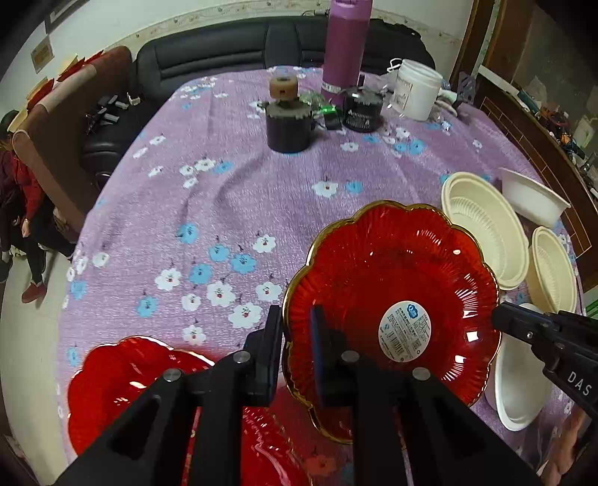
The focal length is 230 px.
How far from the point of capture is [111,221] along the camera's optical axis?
20.3 centimetres

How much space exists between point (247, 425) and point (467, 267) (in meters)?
0.19

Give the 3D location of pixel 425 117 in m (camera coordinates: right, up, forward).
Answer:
(0.245, 0.260, 0.337)

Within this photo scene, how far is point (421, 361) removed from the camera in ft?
0.43

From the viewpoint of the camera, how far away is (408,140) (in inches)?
11.20

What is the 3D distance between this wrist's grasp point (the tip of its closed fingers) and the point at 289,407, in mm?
87

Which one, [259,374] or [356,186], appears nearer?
[259,374]

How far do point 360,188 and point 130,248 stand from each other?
0.855 feet

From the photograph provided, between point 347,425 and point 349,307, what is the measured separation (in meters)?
0.07

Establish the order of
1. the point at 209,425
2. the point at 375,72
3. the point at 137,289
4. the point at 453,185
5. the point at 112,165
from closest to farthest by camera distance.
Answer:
1. the point at 209,425
2. the point at 137,289
3. the point at 453,185
4. the point at 112,165
5. the point at 375,72

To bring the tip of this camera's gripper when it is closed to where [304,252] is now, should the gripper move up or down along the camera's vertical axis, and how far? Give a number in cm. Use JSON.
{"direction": "up", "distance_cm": 3.4}

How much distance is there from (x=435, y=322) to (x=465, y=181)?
0.18 meters

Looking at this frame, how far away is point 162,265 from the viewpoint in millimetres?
195

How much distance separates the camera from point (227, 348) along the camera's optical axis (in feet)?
0.55

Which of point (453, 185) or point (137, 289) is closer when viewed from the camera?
point (137, 289)

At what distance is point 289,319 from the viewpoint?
0.375 ft

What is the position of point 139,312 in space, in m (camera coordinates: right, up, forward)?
(-0.148, -0.056, 0.171)

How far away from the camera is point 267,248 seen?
209 millimetres

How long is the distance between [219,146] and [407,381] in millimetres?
317

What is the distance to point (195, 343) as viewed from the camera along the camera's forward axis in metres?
0.17

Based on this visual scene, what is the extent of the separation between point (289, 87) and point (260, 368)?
26.7cm

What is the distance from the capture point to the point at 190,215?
0.22 metres

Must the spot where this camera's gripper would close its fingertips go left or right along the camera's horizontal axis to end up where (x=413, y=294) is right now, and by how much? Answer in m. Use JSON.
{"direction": "right", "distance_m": 0.083}

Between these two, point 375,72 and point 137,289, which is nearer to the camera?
point 137,289

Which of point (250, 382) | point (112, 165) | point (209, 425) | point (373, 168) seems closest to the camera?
point (209, 425)

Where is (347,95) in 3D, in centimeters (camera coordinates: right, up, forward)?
(7.2, 22.6, 27.2)

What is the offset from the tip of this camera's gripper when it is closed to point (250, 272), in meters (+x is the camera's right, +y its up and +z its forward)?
(-0.041, 0.017, 0.068)
